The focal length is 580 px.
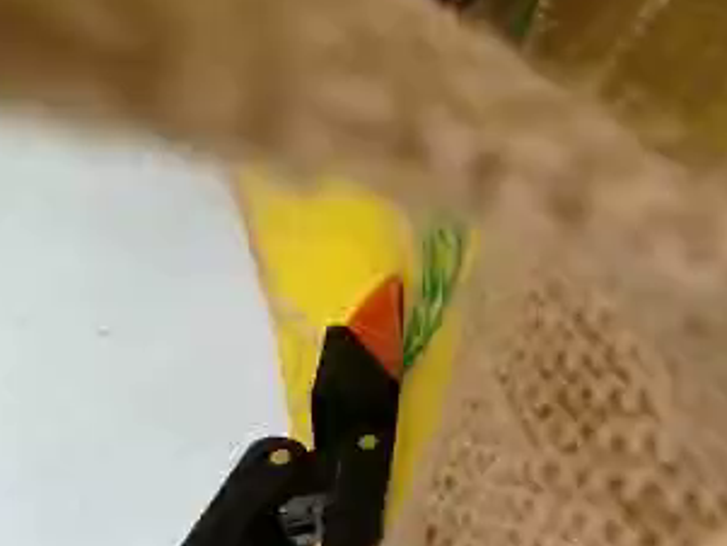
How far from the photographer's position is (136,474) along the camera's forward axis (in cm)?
54.0

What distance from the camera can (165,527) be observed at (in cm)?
58.2

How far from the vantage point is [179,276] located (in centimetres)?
42.6

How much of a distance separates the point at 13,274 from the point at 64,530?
0.285m

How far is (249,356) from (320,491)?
1.144 feet

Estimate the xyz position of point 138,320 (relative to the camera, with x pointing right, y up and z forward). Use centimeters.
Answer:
(-16.4, -3.4, 44.7)

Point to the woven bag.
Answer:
(578, 409)

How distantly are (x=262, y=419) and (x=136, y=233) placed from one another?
0.193 m

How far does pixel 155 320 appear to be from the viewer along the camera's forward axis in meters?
0.447

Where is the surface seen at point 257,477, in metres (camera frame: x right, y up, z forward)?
(-0.022, -0.042, 0.128)

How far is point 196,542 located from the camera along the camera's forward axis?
116 millimetres

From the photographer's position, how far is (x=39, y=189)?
0.388 metres

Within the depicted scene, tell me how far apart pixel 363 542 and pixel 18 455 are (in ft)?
1.679

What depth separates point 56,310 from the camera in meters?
0.441

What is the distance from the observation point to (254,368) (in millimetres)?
477
